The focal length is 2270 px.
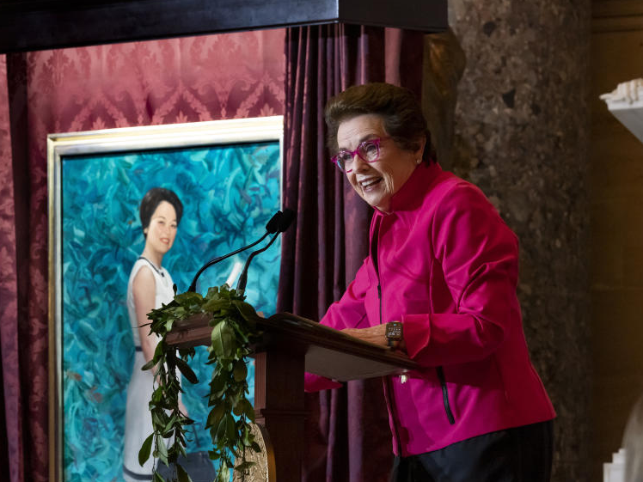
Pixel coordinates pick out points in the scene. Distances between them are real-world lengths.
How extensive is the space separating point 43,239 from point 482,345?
5.26 m

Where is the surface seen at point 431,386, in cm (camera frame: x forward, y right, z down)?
(513, 25, 33)

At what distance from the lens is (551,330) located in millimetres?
9837

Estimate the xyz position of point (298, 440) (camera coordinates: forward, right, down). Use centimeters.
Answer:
(491, -5, 43)

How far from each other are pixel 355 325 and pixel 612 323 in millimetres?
5350

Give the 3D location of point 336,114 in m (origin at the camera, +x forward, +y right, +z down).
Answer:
(5.61, 0.04, -0.31)

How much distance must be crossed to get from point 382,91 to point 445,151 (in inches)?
165

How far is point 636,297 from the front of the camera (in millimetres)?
10969

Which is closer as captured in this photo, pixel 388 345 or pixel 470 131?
pixel 388 345

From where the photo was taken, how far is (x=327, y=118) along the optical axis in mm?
5779

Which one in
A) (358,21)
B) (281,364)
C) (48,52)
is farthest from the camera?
(48,52)

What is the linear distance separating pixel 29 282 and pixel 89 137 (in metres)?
0.68

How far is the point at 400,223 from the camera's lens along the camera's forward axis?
5448 millimetres

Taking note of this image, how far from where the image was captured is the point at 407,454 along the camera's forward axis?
520 centimetres

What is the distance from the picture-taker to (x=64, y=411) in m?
9.74

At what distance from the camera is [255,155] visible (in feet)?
30.9

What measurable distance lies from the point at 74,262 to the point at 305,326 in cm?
537

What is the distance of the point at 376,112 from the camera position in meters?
5.44

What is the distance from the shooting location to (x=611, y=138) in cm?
1116

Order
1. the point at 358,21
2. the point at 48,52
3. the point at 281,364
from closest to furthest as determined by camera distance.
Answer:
the point at 281,364 < the point at 358,21 < the point at 48,52

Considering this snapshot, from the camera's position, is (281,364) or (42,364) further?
(42,364)

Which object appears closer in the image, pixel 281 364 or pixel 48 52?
pixel 281 364

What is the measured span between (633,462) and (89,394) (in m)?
7.55
